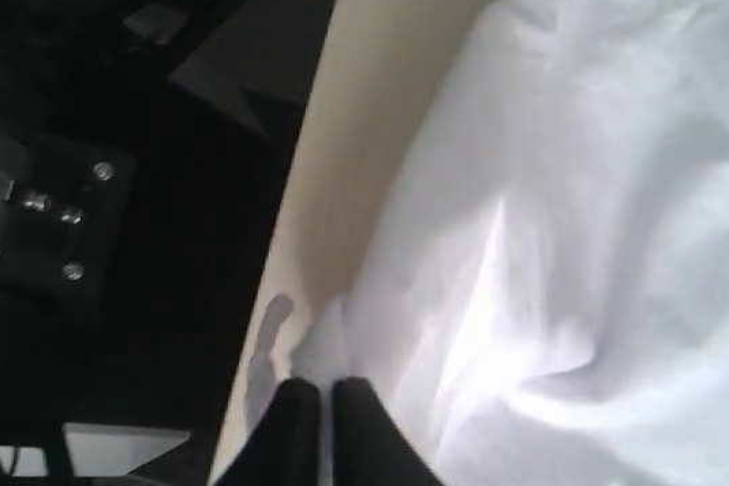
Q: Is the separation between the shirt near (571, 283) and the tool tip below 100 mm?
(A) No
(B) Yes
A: A
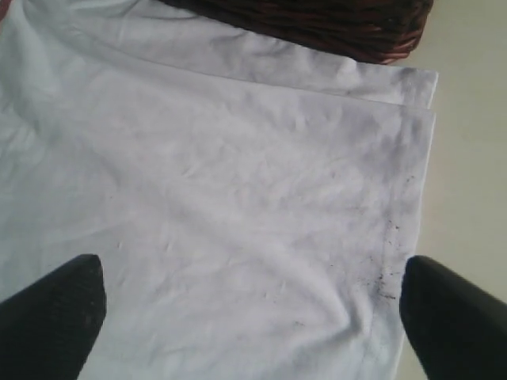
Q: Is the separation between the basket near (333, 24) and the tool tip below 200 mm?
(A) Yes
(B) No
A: B
